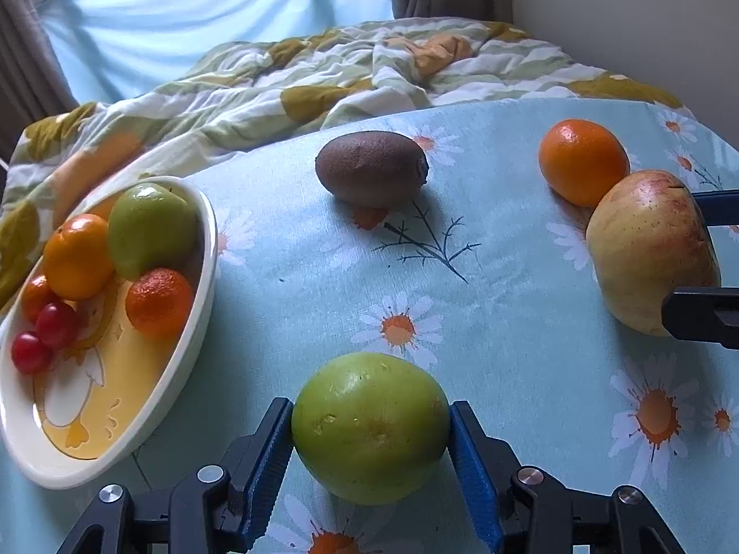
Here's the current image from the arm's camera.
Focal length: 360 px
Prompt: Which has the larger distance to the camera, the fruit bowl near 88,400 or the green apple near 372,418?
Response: The fruit bowl lies farther out.

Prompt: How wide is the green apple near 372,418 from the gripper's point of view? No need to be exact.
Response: Best guess: 5cm.

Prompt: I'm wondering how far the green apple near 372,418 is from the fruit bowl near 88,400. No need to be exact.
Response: They're about 17cm apart.

